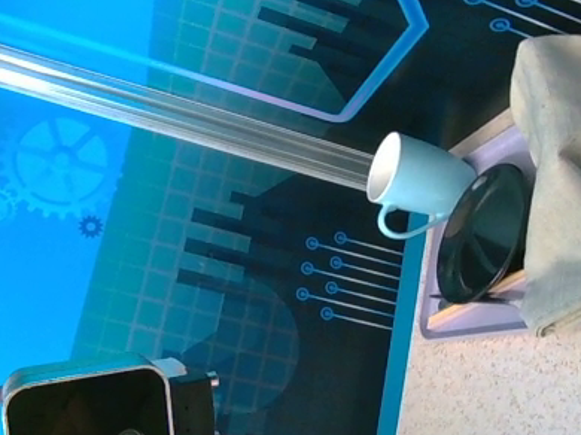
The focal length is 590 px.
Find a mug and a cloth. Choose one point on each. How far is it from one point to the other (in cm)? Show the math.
Mug: pixel (414, 176), depth ≈ 64.0 cm
Cloth: pixel (566, 105), depth ≈ 44.8 cm
Offset in the image plane ≈ 6.8 cm
Depth offset = 64.0 − 44.8 = 19.2 cm
Total distance = √(offset in the image plane² + depth offset²) = √(6.8² + 19.2²) = 20.4 cm
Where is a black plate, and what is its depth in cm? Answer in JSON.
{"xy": [483, 236], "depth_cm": 60.0}
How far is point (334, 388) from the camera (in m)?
0.79
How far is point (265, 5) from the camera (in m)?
0.58
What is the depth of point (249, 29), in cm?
61.8
